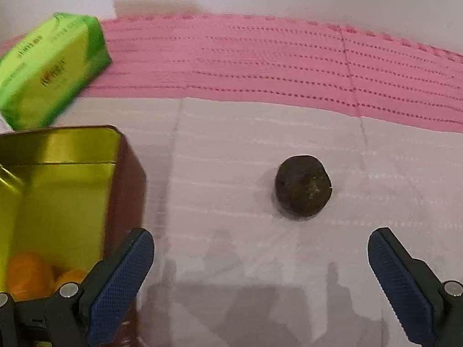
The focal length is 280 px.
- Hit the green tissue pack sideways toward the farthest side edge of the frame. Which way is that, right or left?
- right
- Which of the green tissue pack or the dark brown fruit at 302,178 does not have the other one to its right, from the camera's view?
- the dark brown fruit
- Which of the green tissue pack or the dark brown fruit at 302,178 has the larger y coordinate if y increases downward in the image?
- the dark brown fruit
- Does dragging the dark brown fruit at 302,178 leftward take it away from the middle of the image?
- no
